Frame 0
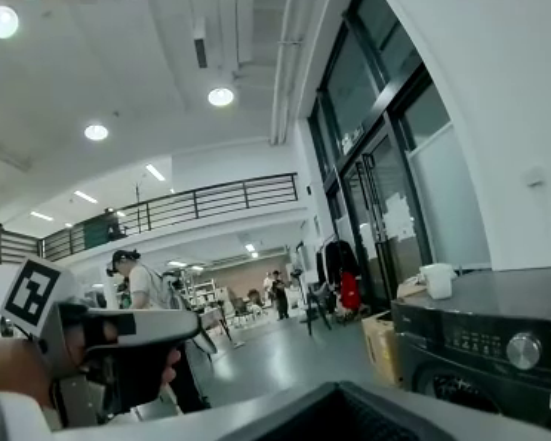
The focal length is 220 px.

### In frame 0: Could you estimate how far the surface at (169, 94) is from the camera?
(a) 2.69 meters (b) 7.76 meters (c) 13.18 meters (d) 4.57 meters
d

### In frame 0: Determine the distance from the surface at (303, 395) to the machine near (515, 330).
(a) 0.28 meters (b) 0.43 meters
b

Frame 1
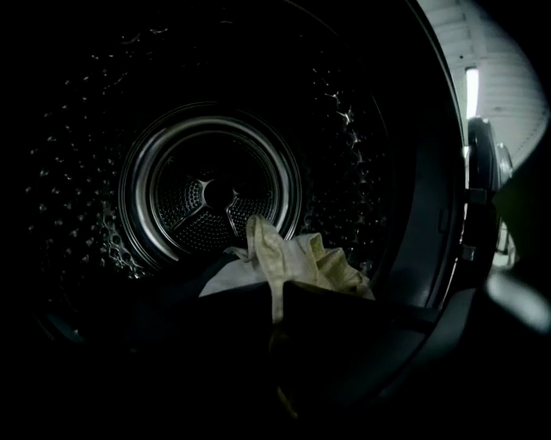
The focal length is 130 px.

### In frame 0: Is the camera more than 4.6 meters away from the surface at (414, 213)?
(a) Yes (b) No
b

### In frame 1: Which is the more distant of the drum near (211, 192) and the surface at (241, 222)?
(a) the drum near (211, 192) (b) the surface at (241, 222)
b

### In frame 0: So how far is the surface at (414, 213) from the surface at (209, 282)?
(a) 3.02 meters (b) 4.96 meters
b

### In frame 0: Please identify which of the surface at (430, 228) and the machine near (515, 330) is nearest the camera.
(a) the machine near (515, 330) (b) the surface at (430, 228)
a

